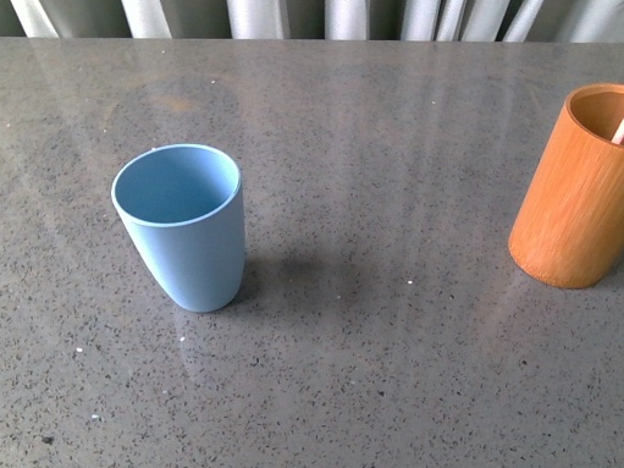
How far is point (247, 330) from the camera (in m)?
0.354
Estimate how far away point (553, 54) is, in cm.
63.6
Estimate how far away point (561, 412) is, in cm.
32.0
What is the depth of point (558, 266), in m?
0.376
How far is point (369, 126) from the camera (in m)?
0.528
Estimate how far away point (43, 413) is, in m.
0.314
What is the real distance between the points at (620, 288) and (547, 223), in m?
0.095
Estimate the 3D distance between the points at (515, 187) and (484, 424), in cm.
24.8
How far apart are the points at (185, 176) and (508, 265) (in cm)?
27.0
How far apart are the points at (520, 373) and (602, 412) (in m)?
0.056
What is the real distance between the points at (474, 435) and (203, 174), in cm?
25.3
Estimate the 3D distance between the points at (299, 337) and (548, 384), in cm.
17.8
